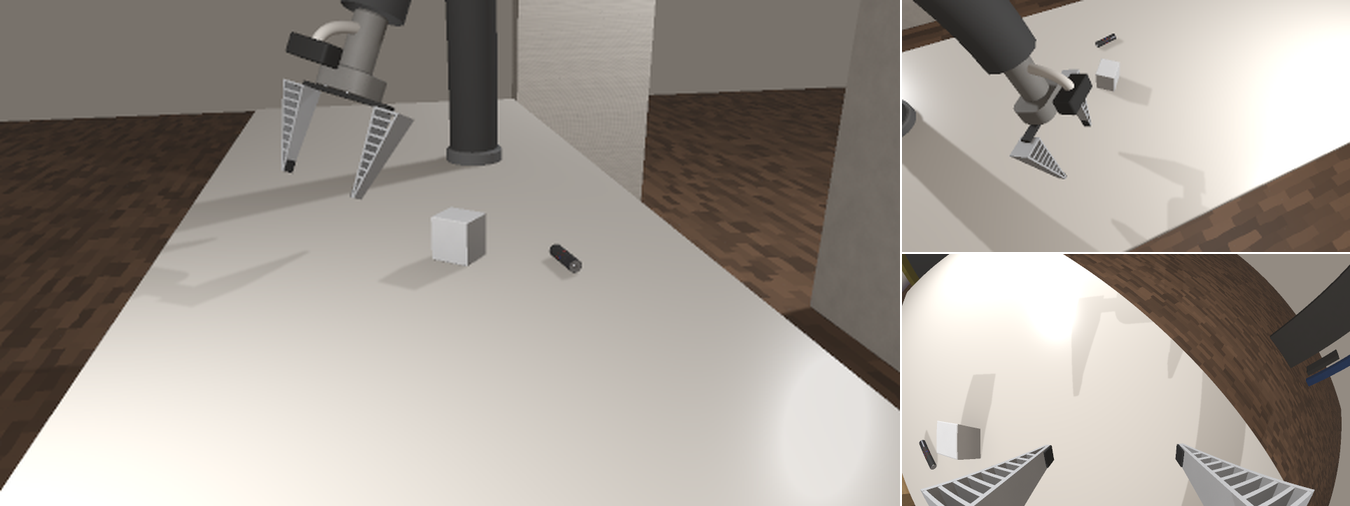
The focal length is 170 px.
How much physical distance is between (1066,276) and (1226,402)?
0.37m

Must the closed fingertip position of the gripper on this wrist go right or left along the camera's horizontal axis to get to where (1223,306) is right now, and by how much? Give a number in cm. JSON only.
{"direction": "right", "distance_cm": 94.3}

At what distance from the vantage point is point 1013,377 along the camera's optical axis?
0.19 metres

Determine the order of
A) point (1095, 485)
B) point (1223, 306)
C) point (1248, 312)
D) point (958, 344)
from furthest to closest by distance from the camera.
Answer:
1. point (1248, 312)
2. point (1223, 306)
3. point (958, 344)
4. point (1095, 485)

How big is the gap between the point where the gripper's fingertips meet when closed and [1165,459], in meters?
0.09

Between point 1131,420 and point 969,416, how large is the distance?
0.740 ft

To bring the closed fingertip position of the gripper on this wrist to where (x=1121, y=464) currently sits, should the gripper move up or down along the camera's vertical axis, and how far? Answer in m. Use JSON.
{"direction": "down", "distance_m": 0.035}

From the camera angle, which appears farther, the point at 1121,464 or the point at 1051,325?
the point at 1051,325

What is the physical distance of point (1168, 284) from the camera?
124.1 cm

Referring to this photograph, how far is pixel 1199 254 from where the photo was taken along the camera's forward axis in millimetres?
1714

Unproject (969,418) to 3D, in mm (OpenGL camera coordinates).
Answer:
(-214, -52, -153)

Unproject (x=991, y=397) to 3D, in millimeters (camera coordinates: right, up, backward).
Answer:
(-179, -24, -171)

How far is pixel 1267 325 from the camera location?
1435 mm

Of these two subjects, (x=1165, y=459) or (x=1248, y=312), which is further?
(x=1248, y=312)

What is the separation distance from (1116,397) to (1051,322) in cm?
14.9

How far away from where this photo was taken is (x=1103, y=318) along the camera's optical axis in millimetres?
242

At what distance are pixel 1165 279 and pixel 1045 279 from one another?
1316mm

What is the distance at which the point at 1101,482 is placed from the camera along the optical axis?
16.4 cm

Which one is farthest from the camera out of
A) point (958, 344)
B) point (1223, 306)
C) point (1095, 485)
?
point (1223, 306)

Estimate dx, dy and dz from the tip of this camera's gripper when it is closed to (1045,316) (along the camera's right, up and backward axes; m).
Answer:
(-0.115, 0.161, -0.098)

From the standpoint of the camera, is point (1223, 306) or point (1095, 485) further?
point (1223, 306)

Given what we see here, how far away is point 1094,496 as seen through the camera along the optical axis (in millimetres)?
156

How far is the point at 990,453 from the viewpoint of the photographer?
14.7cm

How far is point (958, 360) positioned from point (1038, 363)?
0.519ft

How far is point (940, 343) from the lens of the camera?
172 mm

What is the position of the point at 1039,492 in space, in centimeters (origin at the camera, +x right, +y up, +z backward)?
(-10.1, -13.0, -14.5)
